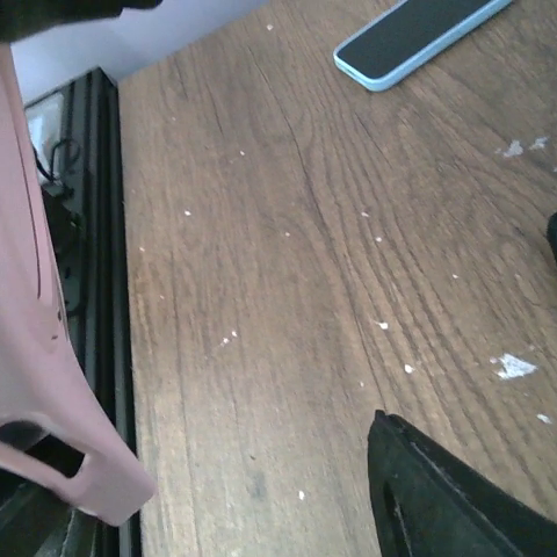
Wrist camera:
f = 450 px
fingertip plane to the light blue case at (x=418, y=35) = 38.7 cm.
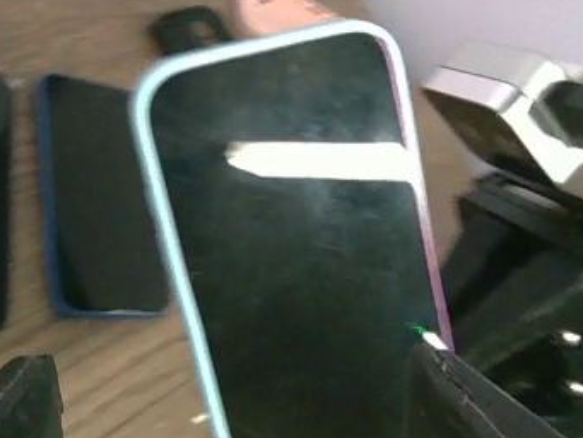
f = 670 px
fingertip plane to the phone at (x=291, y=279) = 7.8 cm.
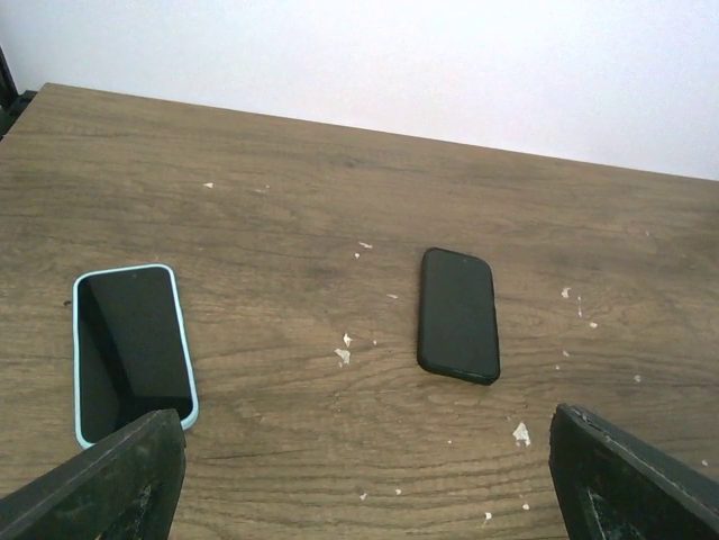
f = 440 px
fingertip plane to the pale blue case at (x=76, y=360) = 18.7 cm.
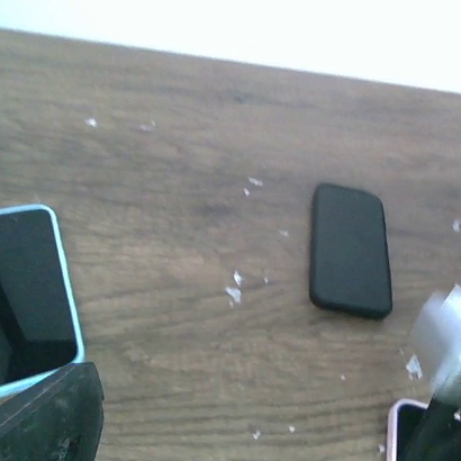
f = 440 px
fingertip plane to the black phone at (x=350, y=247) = 30.5 cm.
